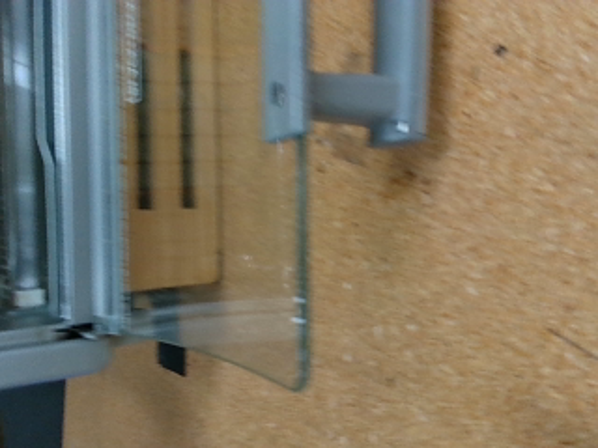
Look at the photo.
sensor-to-spot at 139,81 distance - 28.4 cm
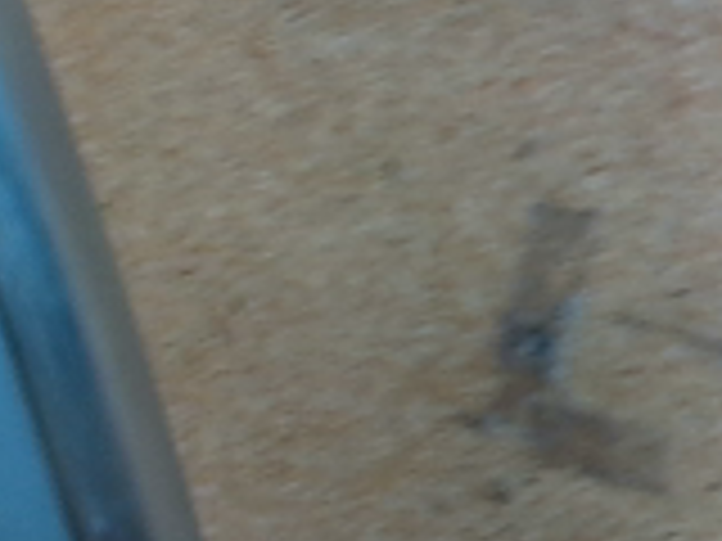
sensor-to-spot at 417,65 distance - 21.8 cm
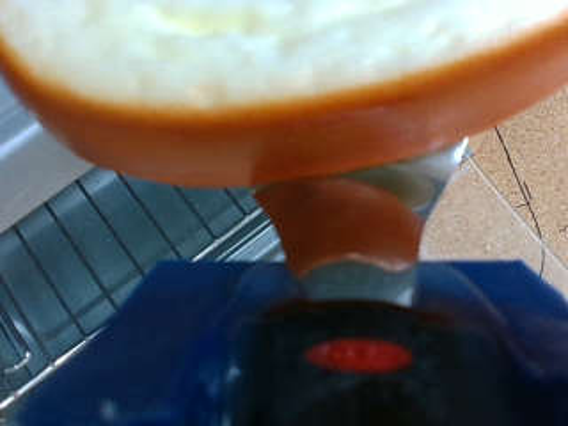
sensor-to-spot at 504,180 distance - 39.3 cm
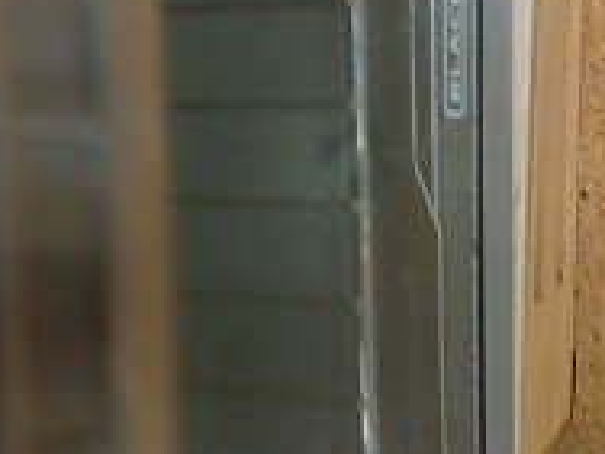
sensor-to-spot at 516,413 distance - 23.7 cm
